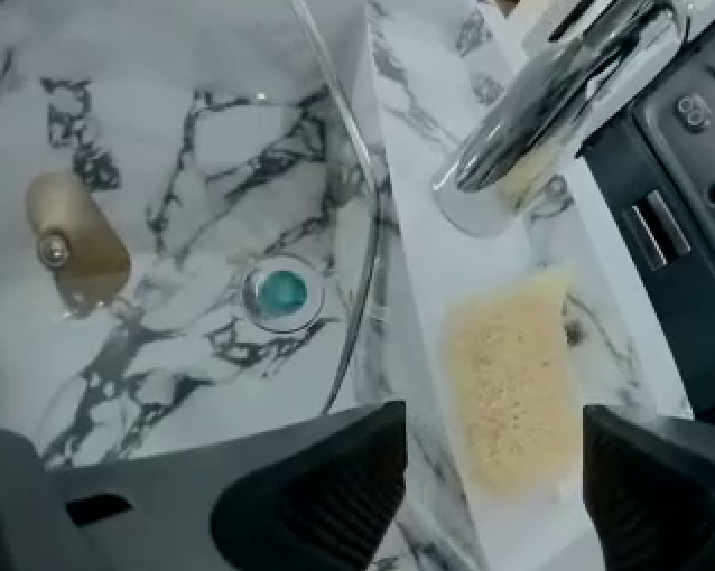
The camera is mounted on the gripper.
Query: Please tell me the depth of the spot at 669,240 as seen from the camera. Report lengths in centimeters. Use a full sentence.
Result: From the viewpoint of this photo, the spot at 669,240 is 31.9 cm away.
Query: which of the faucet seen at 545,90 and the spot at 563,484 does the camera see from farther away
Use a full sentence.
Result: Given the faucet seen at 545,90 and the spot at 563,484, the farther one from the lens is the spot at 563,484.
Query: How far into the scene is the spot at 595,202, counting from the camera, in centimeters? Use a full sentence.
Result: The camera sees the spot at 595,202 at a depth of 14.6 cm.
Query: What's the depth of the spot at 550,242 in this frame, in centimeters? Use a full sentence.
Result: The range from the camera to the spot at 550,242 is 15.9 cm.
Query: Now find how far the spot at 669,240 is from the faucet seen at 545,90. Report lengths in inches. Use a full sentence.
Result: The actual distance between the faucet seen at 545,90 and the spot at 669,240 is close to 16.0 in.
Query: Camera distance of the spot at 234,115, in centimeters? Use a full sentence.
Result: The camera sees the spot at 234,115 at a depth of 31.3 cm.
